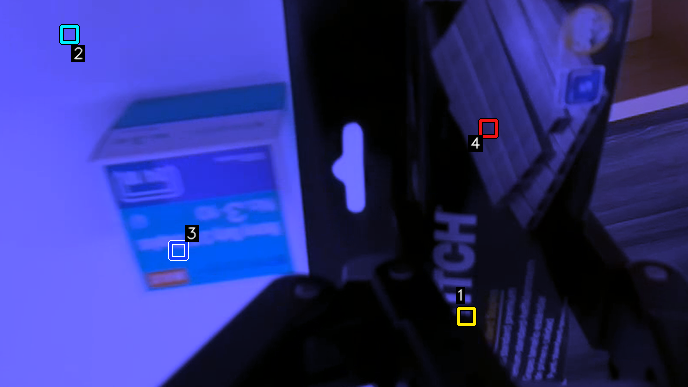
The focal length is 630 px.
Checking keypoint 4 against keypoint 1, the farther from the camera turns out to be keypoint 4.
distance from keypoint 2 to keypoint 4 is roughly 22 centimeters
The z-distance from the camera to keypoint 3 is 28 centimeters.
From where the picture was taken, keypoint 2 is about 28 centimeters away.
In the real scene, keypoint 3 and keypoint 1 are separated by 20 centimeters, point to point.
